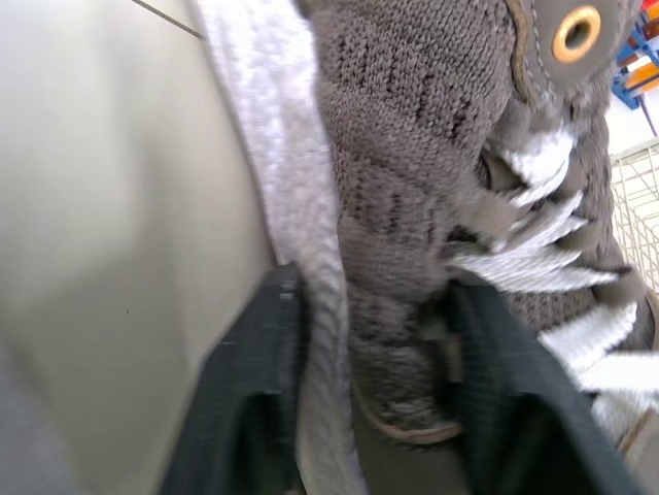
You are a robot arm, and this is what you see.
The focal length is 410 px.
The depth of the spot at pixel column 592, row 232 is 9.8cm.
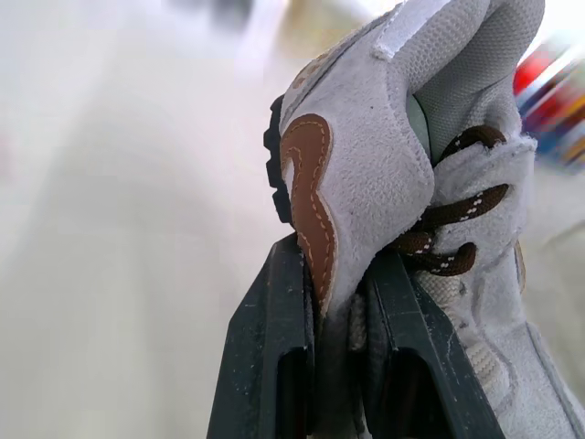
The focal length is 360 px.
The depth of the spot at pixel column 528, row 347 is 8.6cm.
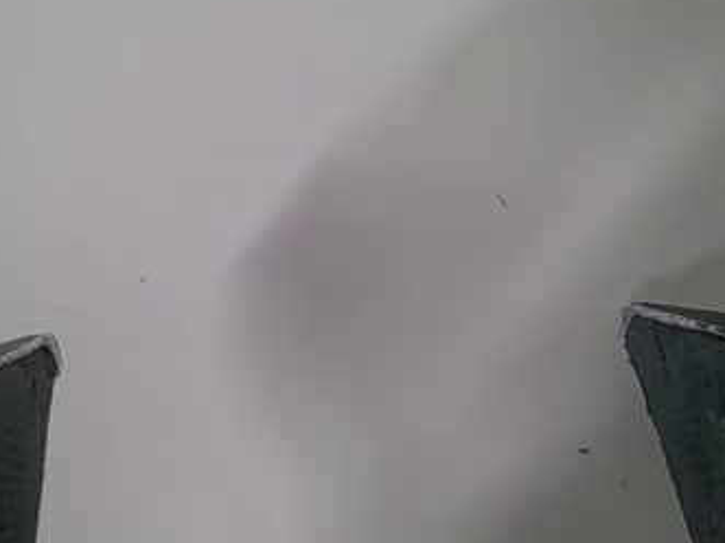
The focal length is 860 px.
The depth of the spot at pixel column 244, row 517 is 12.8cm.
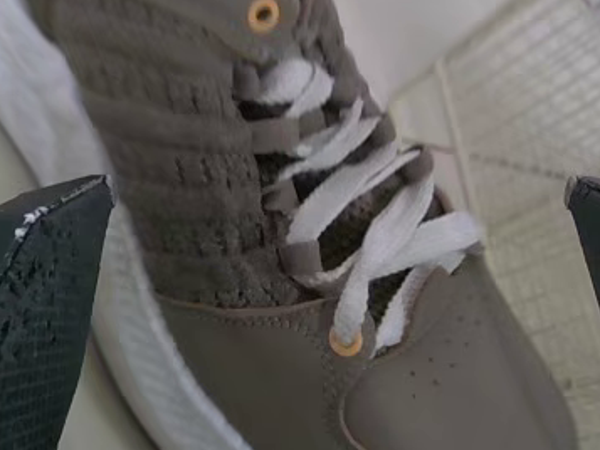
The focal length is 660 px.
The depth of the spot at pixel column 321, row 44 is 16.4cm.
